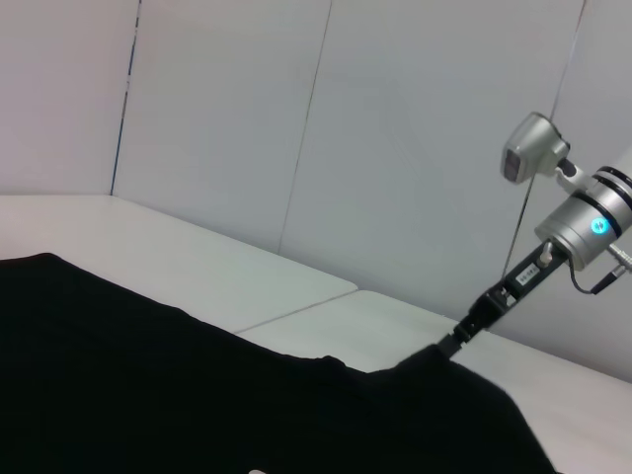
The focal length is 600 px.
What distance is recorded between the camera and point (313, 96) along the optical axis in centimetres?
96.6

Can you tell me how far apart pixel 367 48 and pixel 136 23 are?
1.447ft

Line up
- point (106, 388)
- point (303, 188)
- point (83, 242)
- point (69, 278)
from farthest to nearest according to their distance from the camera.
point (303, 188), point (83, 242), point (69, 278), point (106, 388)

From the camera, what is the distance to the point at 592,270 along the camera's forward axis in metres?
0.830

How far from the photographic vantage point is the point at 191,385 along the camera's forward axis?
1.695 ft

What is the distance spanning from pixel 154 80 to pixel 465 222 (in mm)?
604

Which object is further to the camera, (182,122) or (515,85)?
(182,122)

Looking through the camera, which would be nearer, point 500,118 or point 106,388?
point 106,388

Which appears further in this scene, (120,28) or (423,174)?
(120,28)

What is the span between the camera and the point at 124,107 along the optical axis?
1.118 meters

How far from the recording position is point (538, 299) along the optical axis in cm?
86.2

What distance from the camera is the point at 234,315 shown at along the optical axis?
0.706m

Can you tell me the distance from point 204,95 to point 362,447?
741 mm

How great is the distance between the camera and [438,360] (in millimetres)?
636

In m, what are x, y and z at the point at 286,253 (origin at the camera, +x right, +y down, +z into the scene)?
(-0.038, 0.021, 1.026)

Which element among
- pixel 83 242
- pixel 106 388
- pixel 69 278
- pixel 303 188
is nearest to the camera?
pixel 106 388

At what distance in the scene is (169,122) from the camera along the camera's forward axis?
1087 millimetres

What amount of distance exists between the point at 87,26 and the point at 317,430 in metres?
0.821

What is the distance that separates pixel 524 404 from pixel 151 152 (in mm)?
774

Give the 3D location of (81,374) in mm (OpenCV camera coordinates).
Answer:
(-185, 109, 494)

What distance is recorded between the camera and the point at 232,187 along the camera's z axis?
1053 millimetres

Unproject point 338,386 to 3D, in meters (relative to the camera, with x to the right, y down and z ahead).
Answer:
(0.027, 0.136, 0.559)

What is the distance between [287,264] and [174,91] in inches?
14.87
